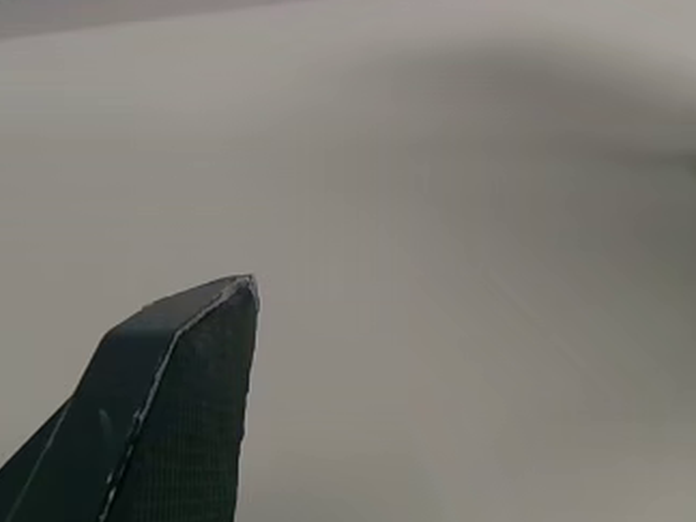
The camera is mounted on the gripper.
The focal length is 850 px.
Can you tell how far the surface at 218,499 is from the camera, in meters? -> 0.09
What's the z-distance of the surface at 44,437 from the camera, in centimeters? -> 7
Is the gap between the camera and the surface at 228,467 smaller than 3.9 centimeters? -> Nope.
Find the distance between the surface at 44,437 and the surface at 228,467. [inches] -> 1
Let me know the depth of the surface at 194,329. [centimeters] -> 8
